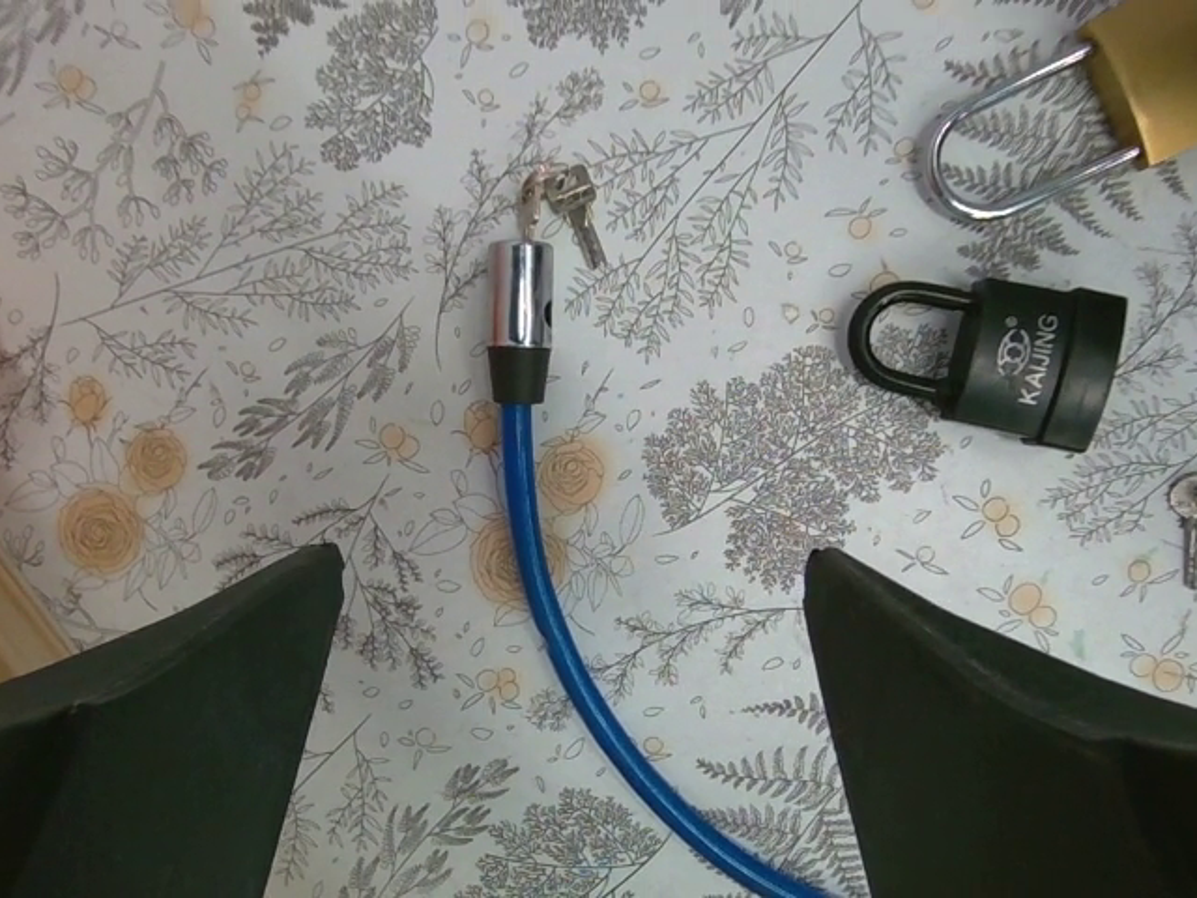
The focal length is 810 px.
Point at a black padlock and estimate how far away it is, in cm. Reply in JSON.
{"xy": [1033, 356], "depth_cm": 27.8}
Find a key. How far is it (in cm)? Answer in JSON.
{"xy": [571, 191], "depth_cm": 31.5}
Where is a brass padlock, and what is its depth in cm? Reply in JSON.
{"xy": [1171, 51], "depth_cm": 27.7}
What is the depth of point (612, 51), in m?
0.311
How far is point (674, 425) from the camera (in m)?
0.317
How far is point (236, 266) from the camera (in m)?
0.330
